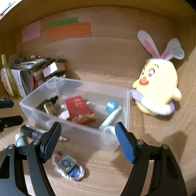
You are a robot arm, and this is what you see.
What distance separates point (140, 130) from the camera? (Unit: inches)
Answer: About 9.0 in.
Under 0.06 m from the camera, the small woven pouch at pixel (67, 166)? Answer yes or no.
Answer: No
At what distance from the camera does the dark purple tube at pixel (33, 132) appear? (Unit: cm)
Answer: 17.4 cm.
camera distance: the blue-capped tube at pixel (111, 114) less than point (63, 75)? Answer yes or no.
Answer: Yes
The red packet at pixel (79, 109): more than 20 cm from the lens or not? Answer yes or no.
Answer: Yes
